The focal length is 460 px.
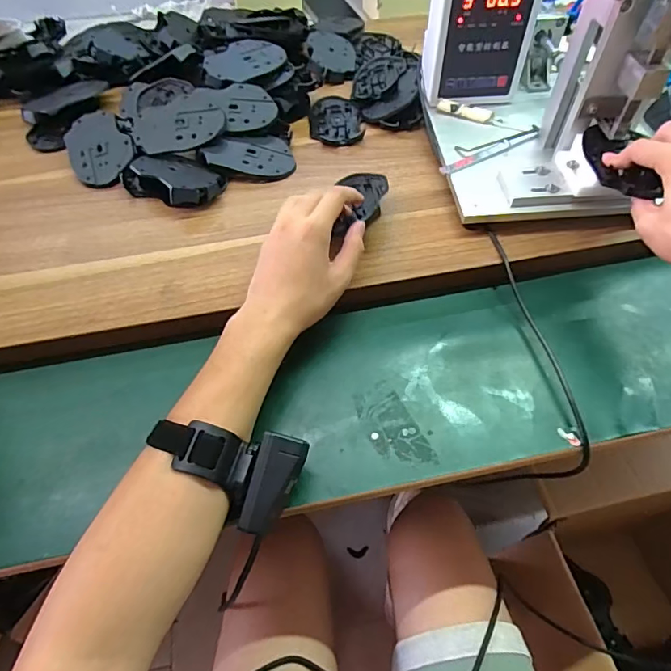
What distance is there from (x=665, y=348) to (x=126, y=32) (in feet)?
2.740

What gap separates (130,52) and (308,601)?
78.4cm

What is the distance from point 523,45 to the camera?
528mm

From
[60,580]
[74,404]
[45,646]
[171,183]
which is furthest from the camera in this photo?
[171,183]

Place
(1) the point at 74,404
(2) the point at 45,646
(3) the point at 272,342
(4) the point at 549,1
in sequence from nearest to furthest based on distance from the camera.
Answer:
(2) the point at 45,646 → (3) the point at 272,342 → (1) the point at 74,404 → (4) the point at 549,1

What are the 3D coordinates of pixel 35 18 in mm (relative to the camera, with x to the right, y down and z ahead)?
(-569, -601, 866)

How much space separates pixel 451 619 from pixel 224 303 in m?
0.372

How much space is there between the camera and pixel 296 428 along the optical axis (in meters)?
0.383

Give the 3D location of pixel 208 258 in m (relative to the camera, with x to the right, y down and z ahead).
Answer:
(-0.129, -0.078, 0.461)

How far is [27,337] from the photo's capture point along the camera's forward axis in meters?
0.410

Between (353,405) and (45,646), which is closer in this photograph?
(45,646)

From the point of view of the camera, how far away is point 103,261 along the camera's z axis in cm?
46.4

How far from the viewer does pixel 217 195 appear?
1.675ft

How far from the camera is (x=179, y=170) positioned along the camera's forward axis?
1.717 feet

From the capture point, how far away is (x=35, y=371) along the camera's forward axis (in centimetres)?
41.3

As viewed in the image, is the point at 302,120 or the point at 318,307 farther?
the point at 302,120

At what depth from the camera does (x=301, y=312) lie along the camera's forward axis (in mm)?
374

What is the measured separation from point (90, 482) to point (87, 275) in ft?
0.670

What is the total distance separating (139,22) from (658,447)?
3.927 feet

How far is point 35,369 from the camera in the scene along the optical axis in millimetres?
414

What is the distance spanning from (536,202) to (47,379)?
49.5 centimetres

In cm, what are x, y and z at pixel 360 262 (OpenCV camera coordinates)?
(2.4, -7.2, 44.7)

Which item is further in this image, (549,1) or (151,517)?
(549,1)
